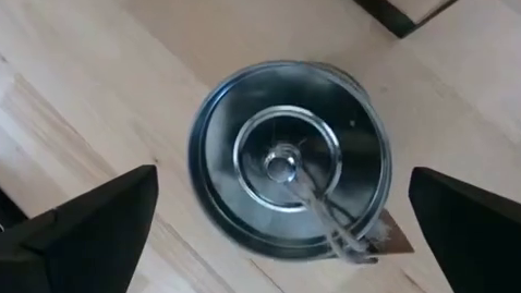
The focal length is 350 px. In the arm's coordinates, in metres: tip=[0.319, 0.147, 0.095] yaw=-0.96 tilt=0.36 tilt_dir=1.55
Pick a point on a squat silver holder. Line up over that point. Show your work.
Squat silver holder: at (288, 162)
Where the gripper would land: (299, 165)
Error right in the image ≈ -0.004 m
Error up in the image ≈ 0.001 m
Image right, in the arm's axes = (cos(yaw), sin(yaw)) = (cos(-0.96), sin(-0.96)) = (0.574, -0.819)
Image up, in the arm's axes = (-sin(yaw), cos(yaw)) = (0.819, 0.574)
Move = error right * image right + error up * image up = -0.004 * (0.574, -0.819) + 0.001 * (0.819, 0.574) = (-0.001, 0.004) m
Target = tip + move = (0.319, 0.147) + (-0.001, 0.004) = (0.318, 0.151) m
Distance to move = sqrt((-0.001)^2 + 0.004^2) = 0.004 m
Lined up already (within 0.02 m)? 0.004 < 0.02, so yes
